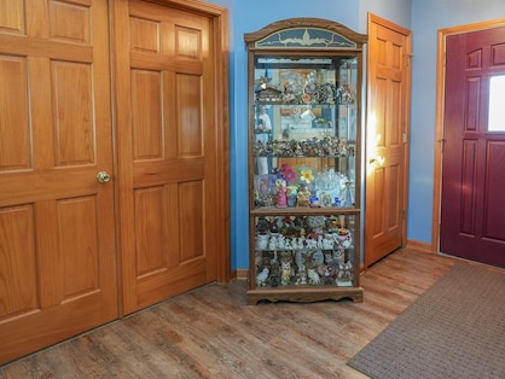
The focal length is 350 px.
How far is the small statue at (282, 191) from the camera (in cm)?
251.8
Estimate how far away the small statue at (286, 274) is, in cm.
253.7
